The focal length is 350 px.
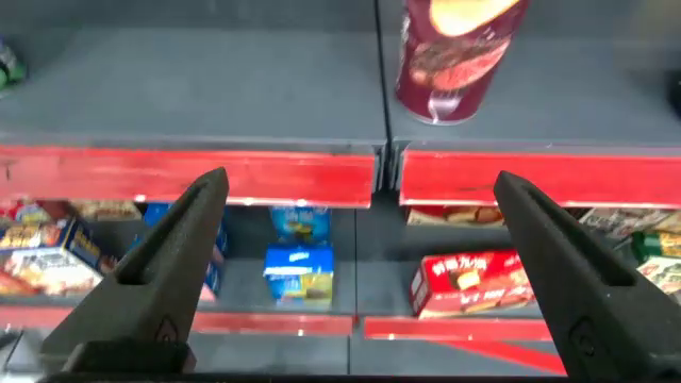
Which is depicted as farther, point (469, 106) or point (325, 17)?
point (325, 17)

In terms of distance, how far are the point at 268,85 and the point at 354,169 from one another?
0.10m

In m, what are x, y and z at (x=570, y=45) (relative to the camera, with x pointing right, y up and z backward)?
(0.199, 0.124, -0.294)

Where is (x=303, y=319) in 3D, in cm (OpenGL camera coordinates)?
(-5.3, -20.0, -54.0)

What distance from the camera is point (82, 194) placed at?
0.25 metres

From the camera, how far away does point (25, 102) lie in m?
0.26

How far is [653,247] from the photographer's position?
1.480 ft

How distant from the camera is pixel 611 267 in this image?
0.08 metres

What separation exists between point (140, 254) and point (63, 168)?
0.22 m

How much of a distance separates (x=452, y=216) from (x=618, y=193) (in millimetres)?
368

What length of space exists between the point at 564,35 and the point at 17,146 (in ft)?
1.44

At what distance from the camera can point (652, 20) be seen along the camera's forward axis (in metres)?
0.31

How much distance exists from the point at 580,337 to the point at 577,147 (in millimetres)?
196

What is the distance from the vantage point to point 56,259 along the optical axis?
45.8cm

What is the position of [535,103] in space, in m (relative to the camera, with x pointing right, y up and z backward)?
(0.146, 0.064, -0.254)

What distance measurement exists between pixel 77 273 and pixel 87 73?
34.9 cm

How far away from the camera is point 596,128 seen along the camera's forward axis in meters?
0.24

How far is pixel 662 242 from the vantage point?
0.46 metres

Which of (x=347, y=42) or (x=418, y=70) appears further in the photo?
(x=347, y=42)

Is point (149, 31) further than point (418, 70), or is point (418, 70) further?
point (149, 31)

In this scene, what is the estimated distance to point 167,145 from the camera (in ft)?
0.79
